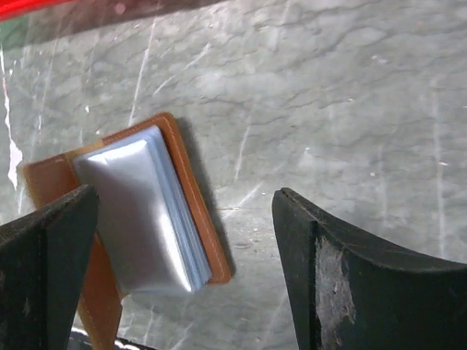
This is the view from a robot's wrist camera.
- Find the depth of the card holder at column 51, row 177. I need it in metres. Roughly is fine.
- around 0.20 m
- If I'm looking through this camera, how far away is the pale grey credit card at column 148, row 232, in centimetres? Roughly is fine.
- around 21 cm
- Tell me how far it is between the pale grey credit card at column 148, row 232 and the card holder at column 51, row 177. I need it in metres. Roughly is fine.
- around 0.06 m
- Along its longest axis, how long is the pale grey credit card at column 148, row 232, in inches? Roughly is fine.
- around 4 in
